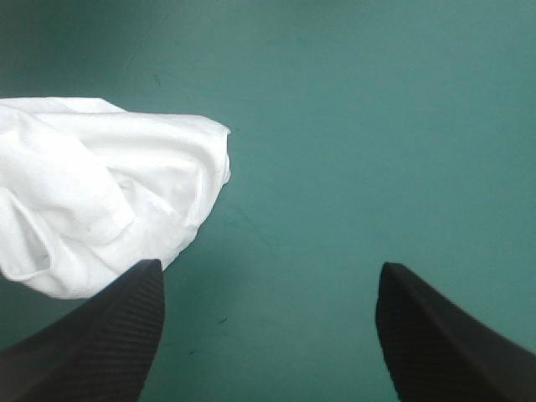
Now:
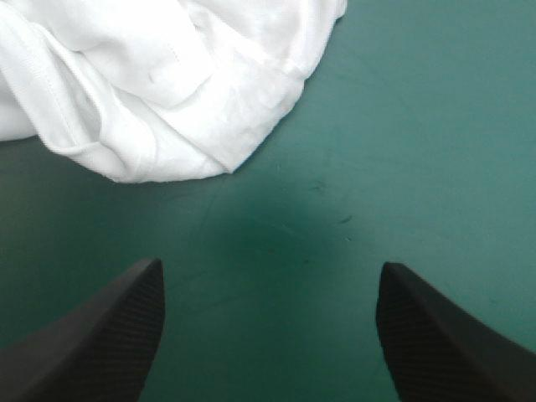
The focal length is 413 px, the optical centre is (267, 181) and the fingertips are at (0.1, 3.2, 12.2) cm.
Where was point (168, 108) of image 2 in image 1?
[100, 246]
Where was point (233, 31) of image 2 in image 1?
[150, 193]
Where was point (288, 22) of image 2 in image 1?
[188, 192]
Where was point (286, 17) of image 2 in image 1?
[187, 189]
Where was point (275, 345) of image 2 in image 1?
out of view
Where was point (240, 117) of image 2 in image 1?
[151, 252]
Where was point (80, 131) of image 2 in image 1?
[30, 263]
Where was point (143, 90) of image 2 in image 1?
[82, 237]
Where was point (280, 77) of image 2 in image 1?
[180, 230]
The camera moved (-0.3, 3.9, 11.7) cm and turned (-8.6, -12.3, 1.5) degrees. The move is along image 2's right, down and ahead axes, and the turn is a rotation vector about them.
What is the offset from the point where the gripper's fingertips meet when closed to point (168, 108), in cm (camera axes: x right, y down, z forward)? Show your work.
Same point in image 1: (100, 246)
Lens distortion: small
Without the rotation = (100, 246) rotated by (8.6, 12.3, -1.5) degrees = (199, 184)
Parallax in y = 184 - 108 = 76 px
Pixels from centre = 184 - 181 = 3 px
Depth = (focal length * move down - pixels from centre * move ahead) / parallax = (413 * 3.9 - 3 * 11.7) / 76 = (1610.7 - 35.1) / 76 = 1575.6 / 76 = 20.7 cm
Right of the camera = (x - centre x) * depth / focal length = (168 - 267) * 20.7 / 413 = -5.0 cm
Down from the camera = (y - centre y) * depth / focal length = (108 - 181) * 20.7 / 413 = -3.7 cm
From the fingertips = (right, down, depth) - fingertips = (-5.0, -3.7, 20.7) - (0.1, 3.2, 12.2) = (-5.1, -6.9, 8.5) cm
Would closing now pinch that exact spot? no
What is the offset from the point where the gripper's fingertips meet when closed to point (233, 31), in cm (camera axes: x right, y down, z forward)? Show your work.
Same point in image 1: (150, 193)
Lens distortion: small
Without the rotation = (150, 193) rotated by (8.6, 12.3, -1.5) degrees = (241, 133)
Parallax in y = 133 - 31 = 102 px
Pixels from centre = 133 - 181 = -48 px
Depth = (focal length * move down - pixels from centre * move ahead) / parallax = (413 * 3.9 - (-48) * 11.7) / 102 = (1610.7 - (-561.6)) / 102 = 2172.3 / 102 = 21.3 cm
Right of the camera = (x - centre x) * depth / focal length = (233 - 267) * 21.3 / 413 = -1.8 cm
Down from the camera = (y - centre y) * depth / focal length = (31 - 181) * 21.3 / 413 = -7.7 cm
From the fingertips = (right, down, depth) - fingertips = (-1.8, -7.7, 21.3) - (0.1, 3.2, 12.2) = (-1.9, -10.9, 9.1) cm
Would closing now pinch that exact spot? no
